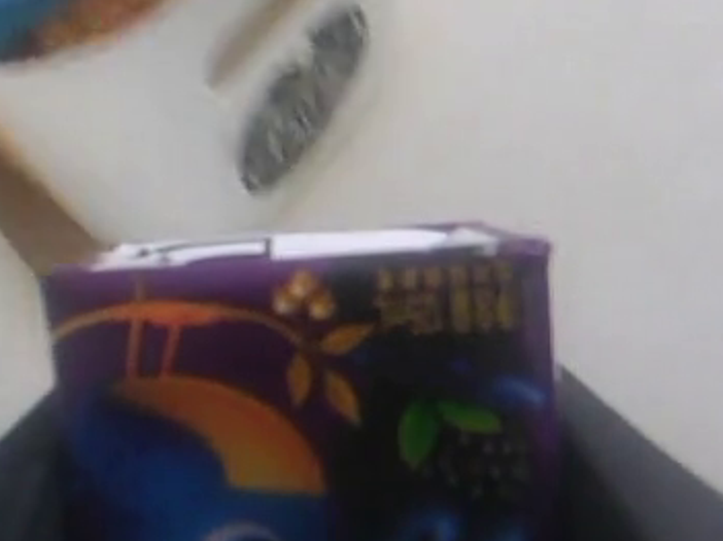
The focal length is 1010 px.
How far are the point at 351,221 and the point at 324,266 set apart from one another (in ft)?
0.958

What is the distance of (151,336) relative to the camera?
0.285 ft

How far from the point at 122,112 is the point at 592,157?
0.194 m

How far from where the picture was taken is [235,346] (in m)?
0.086

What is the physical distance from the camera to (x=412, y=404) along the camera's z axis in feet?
0.285

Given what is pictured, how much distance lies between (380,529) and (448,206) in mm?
292

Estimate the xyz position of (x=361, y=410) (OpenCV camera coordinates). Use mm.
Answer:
(0, 12, 87)

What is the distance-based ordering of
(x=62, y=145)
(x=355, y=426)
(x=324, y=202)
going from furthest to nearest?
(x=324, y=202) → (x=62, y=145) → (x=355, y=426)

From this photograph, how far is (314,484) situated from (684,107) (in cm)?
32.7

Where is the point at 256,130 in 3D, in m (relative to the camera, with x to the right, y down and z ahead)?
(-0.032, -0.043, 0.305)

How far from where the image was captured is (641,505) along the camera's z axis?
0.086 m

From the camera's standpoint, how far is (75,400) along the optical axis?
89mm

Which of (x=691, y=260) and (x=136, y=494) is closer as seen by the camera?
(x=136, y=494)

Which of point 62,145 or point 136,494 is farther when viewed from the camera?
point 62,145

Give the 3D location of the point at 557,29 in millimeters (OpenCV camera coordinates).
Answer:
(77, -95, 401)

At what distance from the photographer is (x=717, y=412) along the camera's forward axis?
33.4cm

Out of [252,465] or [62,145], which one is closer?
[252,465]

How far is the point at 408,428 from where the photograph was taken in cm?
8.7

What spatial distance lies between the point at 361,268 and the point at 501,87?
0.320 m

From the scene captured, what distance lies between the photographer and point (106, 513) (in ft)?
0.296

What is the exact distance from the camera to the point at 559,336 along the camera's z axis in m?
0.351

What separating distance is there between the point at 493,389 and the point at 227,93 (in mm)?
212

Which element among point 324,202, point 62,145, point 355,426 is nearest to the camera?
point 355,426
